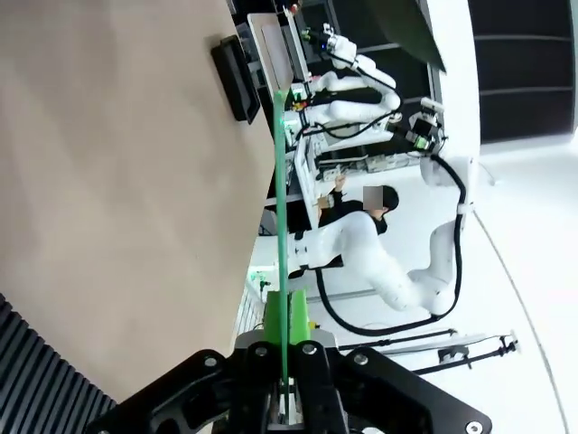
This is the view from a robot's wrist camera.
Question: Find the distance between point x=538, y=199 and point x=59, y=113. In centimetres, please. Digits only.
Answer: 485.6

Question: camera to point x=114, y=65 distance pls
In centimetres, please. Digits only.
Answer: 29.7

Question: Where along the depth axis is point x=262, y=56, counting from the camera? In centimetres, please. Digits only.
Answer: 158.9

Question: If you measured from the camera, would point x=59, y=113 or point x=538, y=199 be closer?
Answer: point x=59, y=113

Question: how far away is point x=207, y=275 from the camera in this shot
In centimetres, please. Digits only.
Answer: 44.4

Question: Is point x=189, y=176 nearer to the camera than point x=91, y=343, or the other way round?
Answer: point x=91, y=343

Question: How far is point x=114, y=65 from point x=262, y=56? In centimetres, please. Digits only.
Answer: 147.3

